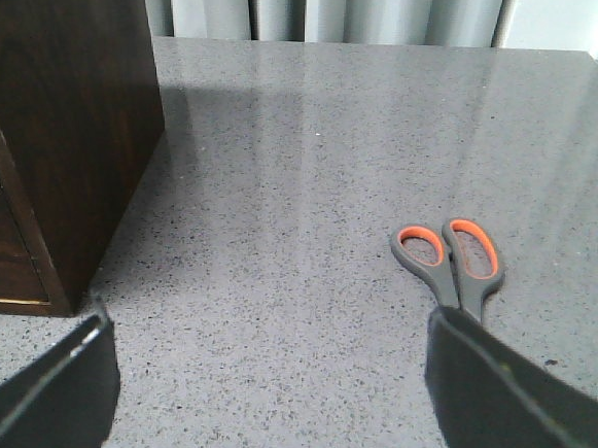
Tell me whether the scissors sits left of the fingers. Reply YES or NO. NO
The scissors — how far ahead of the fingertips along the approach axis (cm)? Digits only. 20.1
